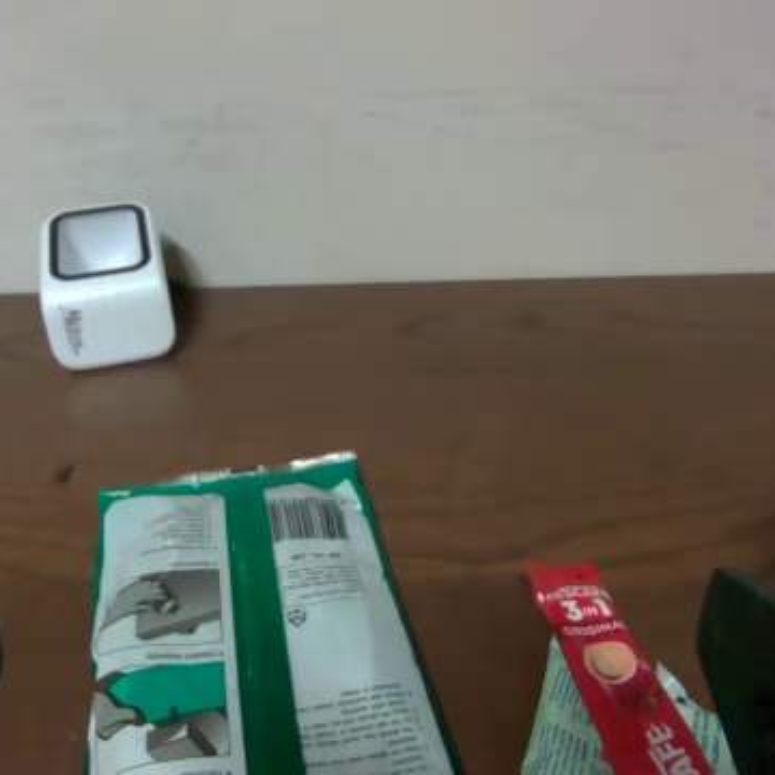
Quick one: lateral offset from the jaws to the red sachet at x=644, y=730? Right: 9.8 centimetres
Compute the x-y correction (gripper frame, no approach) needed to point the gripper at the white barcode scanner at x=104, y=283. Left: 16.3 centimetres; down: 6.6 centimetres
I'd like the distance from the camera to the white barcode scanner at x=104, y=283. 48.7 centimetres
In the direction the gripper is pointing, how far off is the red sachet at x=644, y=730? 8.3 centimetres
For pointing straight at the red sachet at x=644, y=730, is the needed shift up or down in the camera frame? Down
